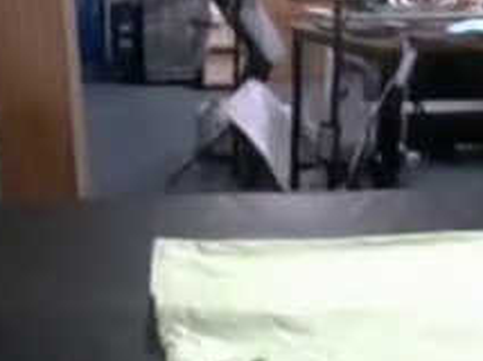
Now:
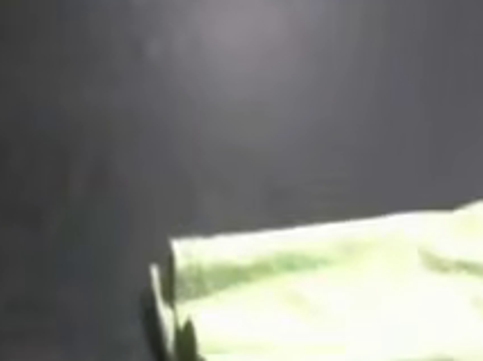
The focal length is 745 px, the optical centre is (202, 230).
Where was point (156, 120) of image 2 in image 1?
[158, 319]
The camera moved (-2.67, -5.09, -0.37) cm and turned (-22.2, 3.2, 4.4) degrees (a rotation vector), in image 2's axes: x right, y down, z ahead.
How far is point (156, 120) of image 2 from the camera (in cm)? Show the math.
Match in image 1: (158, 319)
Lens distortion: small
Without the rotation = (158, 319) rotated by (22.2, -3.2, -4.4) degrees = (109, 30)
Shift in y = 30 − 120 = -90 px
Pixels from centre = 30 − 230 = -200 px
Depth = (focal length × move down − pixels from centre × move ahead) / shift = (745 × (-5.09) − (-200) × (-0.37)) / (-90) = (-3792.05 − 74) / (-90) = -3866.05 / (-90) = 43.0 cm
